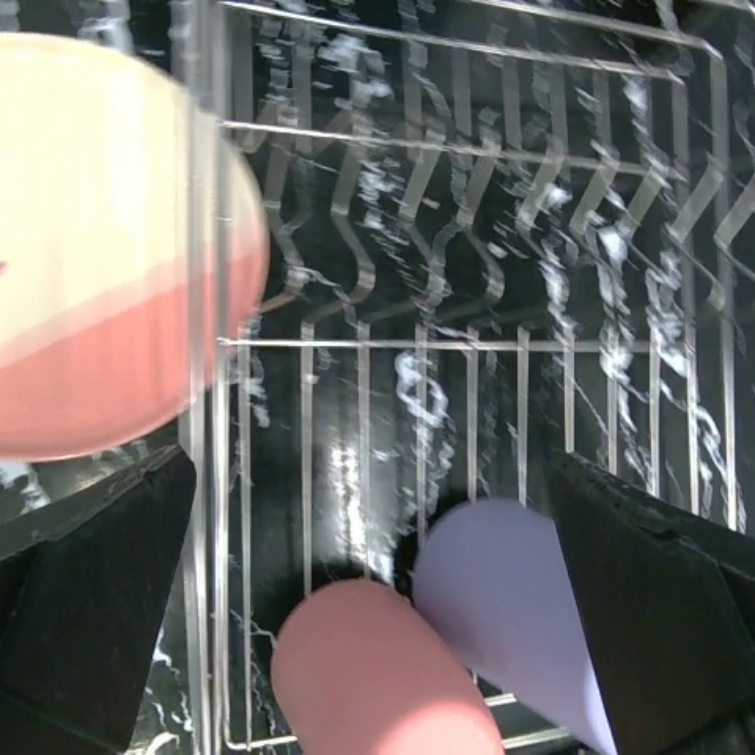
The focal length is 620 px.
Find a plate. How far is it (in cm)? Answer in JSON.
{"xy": [35, 172], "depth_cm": 29.6}
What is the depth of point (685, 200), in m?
0.401
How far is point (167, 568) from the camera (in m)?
0.129
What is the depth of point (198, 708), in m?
0.308
